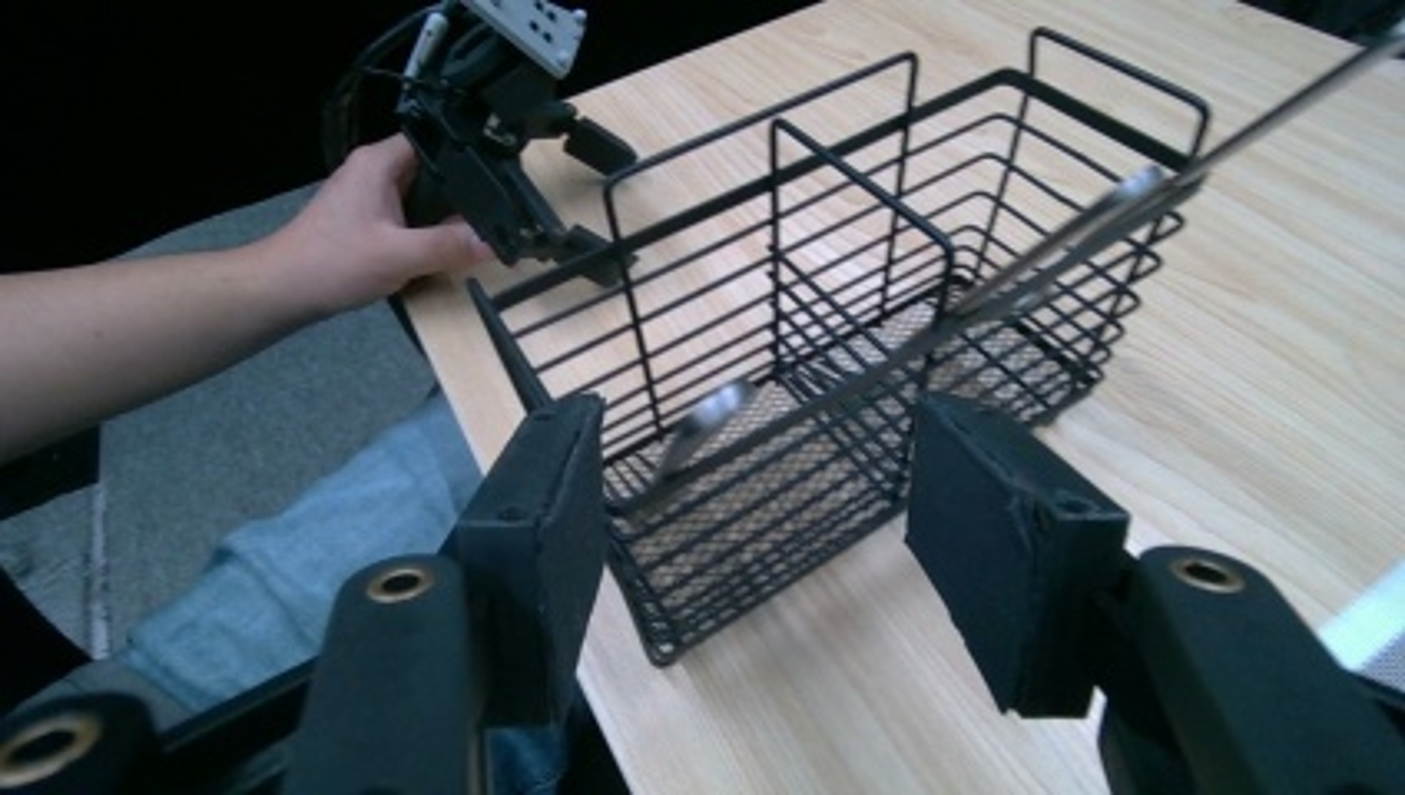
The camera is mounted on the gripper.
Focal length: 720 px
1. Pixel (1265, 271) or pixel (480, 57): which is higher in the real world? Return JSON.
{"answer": "pixel (480, 57)"}
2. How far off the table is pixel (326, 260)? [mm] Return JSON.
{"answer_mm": 38}
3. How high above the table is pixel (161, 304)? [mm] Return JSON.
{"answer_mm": 38}
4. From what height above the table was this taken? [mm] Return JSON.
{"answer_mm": 267}
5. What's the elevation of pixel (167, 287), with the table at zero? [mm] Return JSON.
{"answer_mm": 42}
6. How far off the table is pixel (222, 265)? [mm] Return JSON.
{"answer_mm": 41}
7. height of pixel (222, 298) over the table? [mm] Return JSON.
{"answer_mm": 32}
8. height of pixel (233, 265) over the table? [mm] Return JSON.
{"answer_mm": 40}
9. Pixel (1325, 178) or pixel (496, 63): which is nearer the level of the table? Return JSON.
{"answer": "pixel (1325, 178)"}
